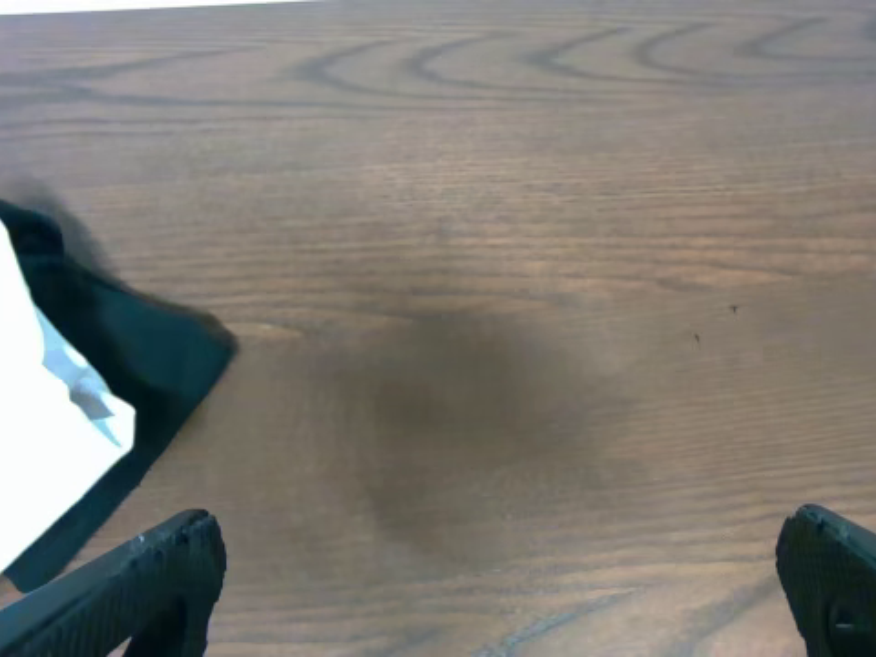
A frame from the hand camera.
Lining my fingers up with the cloth @ (22, 420) takes a sideways move of 20.3 centimetres left.
The along-axis distance from the fingertips to the cloth @ (22, 420) works out to 13.4 centimetres.
